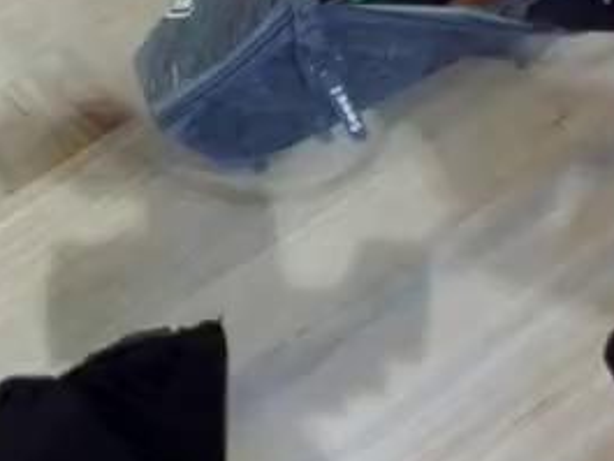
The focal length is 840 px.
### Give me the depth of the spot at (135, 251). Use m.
0.419m

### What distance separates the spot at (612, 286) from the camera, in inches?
19.1in

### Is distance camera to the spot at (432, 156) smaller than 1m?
yes

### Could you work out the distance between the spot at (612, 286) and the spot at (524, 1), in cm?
16.7cm

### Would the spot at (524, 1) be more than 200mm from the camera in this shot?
yes

